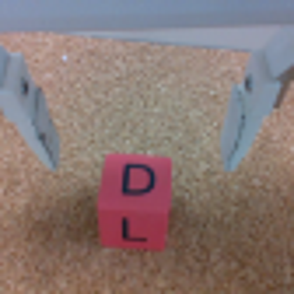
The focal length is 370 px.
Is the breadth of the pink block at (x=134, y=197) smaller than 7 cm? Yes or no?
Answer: Yes
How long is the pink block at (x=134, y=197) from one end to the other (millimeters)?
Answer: About 46 mm, I think.
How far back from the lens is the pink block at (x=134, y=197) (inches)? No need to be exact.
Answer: Roughly 7 in.
